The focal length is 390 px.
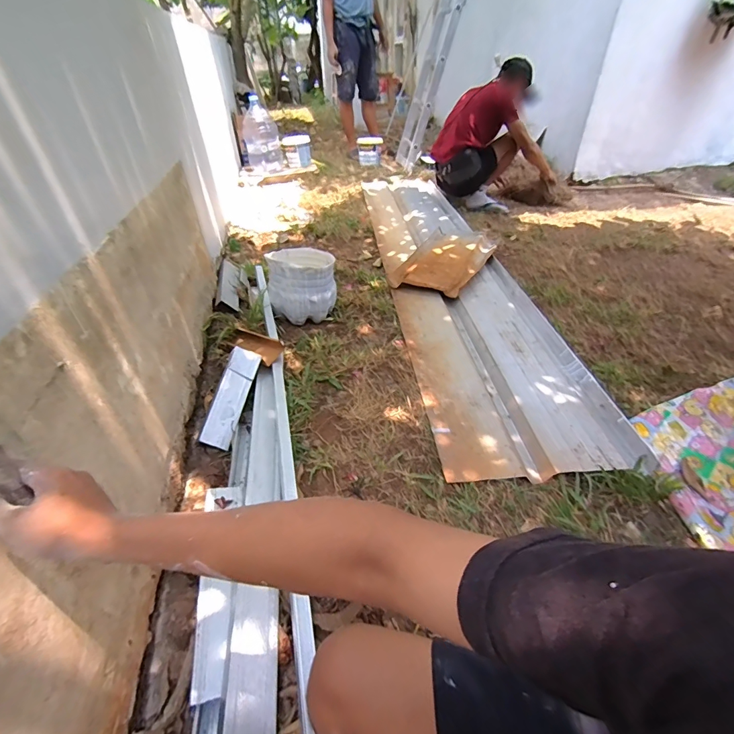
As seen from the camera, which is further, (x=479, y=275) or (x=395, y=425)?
(x=479, y=275)

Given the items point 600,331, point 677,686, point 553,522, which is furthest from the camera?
point 600,331

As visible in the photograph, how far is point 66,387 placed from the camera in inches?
19.67

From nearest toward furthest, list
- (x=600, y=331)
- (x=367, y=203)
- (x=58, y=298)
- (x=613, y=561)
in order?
1. (x=613, y=561)
2. (x=58, y=298)
3. (x=600, y=331)
4. (x=367, y=203)

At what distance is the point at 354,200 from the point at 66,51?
193.2 centimetres

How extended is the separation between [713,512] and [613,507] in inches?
7.66

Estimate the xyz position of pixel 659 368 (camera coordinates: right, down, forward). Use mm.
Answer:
(874, 5, 1170)

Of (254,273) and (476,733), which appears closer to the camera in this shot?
(476,733)

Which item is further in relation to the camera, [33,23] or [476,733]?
[33,23]

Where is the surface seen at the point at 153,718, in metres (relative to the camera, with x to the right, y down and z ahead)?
(-0.306, 0.504, 0.560)

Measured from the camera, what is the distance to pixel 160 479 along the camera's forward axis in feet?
2.421

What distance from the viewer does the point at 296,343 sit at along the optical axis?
51.69 inches

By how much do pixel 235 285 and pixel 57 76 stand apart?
98.3cm

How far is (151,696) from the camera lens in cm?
58.8

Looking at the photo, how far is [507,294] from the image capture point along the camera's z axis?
151.7 centimetres

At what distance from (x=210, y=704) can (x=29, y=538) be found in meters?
0.438

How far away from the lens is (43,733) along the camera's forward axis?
1.281 feet

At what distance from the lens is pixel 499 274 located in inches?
64.97

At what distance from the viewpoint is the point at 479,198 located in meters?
2.279

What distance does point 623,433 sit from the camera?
96.8 centimetres

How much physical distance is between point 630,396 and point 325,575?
1112 mm

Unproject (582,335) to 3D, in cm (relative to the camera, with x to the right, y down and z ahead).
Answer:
(72.3, -10.7, 131.1)

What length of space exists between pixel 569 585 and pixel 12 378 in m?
0.532
